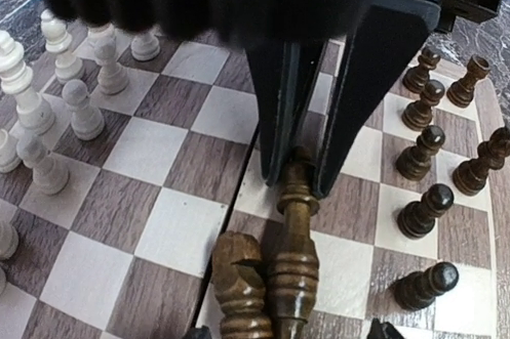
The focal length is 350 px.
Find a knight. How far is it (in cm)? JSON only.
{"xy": [241, 287], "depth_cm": 10.4}
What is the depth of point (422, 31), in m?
0.084
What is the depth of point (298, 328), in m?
0.102
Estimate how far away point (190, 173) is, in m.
0.142
